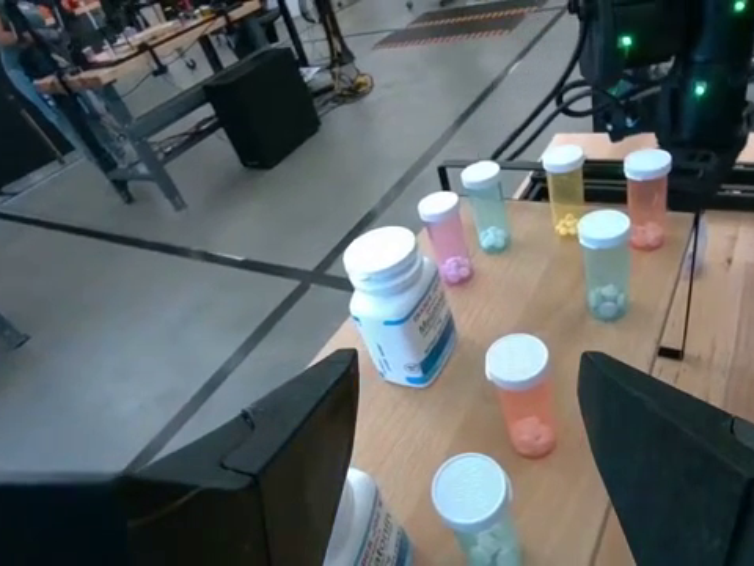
Does the direction the gripper faces take it within 0.02 meters of the white bottle @ (x=399, y=307)? True or false? Answer: false
Quick one: gripper-relative move to the pink bottle @ (x=646, y=162), all three components? Answer: right by 0.118 meters; up by 0.021 meters; forward by 0.217 meters
Check whether the pink vial @ (x=440, y=205) sits less than 0.1 meters away from the jaw tips. True or false? Answer: false
Compute the distance along the gripper's forward axis from the finger tips to the white bottle @ (x=399, y=307). Answer: about 0.141 meters
